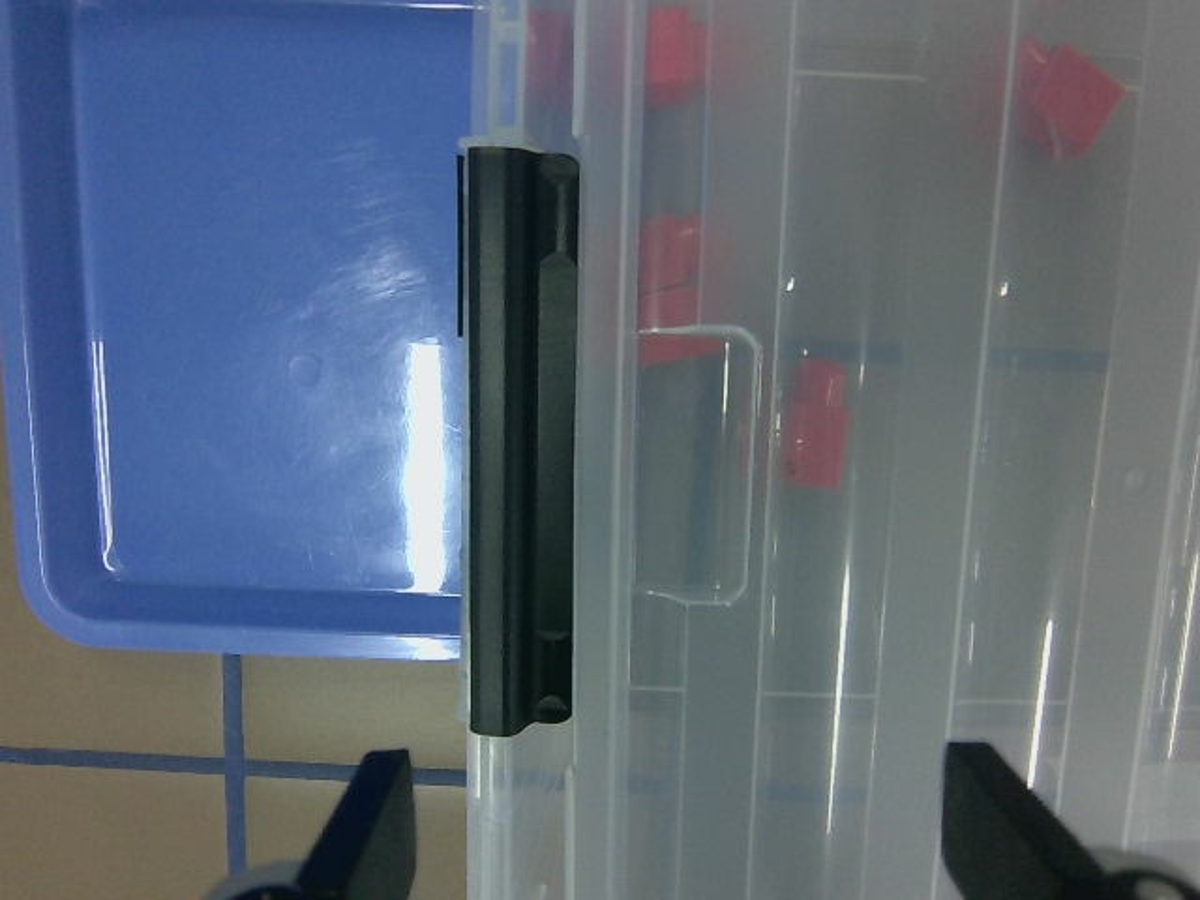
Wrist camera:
* **the red block seen at (814, 420) width (real) (cm):** 3.0
* **the red block seen at (814, 420) size along longest axis (cm):** 6.1
